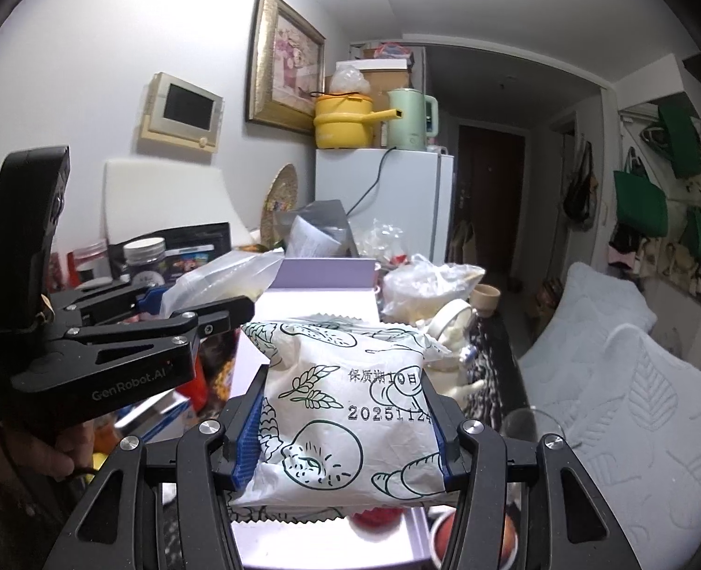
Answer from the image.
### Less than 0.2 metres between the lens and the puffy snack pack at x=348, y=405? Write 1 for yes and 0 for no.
1

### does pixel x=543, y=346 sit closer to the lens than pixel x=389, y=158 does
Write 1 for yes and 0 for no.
1

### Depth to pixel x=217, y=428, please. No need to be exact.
0.07 metres

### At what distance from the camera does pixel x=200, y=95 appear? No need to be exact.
0.49 metres

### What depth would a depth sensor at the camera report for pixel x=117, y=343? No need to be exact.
0.09 metres

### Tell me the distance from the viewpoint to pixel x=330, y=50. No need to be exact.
1.05 metres

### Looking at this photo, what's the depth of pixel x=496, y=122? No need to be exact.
2.93 metres

